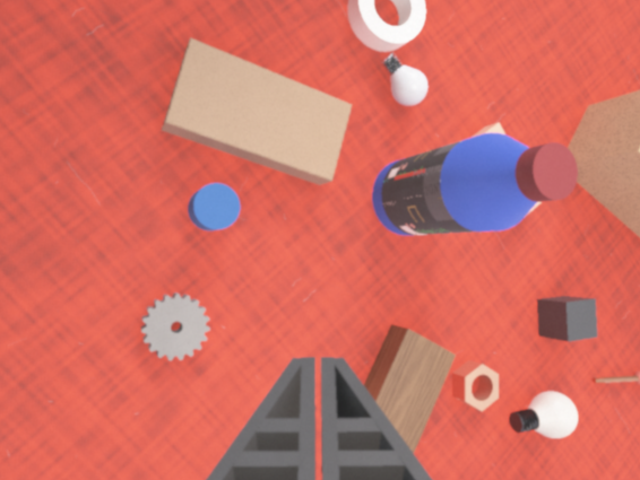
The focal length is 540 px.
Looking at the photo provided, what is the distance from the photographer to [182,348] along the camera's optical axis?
0.344 m

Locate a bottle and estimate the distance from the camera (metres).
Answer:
(472, 185), 0.308 metres

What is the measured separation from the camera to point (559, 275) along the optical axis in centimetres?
47.7

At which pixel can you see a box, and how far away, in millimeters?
(256, 114), 353 millimeters

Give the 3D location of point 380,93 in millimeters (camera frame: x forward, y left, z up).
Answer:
(415, -46, 112)

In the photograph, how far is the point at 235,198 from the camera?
0.345 metres

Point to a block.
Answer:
(408, 381)

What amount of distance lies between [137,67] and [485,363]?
34.5 centimetres

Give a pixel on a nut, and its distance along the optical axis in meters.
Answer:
[484,385], 0.437 meters

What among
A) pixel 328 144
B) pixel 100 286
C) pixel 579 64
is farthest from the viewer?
pixel 579 64

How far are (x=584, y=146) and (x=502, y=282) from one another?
0.137 m

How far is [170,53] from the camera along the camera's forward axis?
1.173 ft

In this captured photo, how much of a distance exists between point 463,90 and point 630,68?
0.636 feet

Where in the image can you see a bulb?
(405, 81)

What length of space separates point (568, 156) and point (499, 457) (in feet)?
0.915

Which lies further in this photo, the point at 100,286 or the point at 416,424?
the point at 416,424

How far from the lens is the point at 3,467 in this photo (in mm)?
317

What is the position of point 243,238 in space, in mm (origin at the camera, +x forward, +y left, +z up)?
(373, 53, 1)

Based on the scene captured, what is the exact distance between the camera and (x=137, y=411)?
1.133 feet

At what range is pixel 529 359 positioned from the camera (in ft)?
1.521

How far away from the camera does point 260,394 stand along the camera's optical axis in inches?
14.79

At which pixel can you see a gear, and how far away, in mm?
(179, 337), 343 mm
